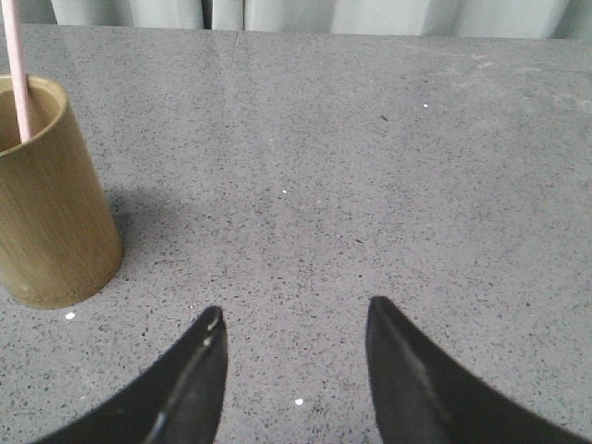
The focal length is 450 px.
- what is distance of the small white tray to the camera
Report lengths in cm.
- No small white tray in view.
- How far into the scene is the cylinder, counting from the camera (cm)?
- 24.4 cm.
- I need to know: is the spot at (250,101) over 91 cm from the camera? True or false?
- False.
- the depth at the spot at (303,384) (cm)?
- 27.8 cm.
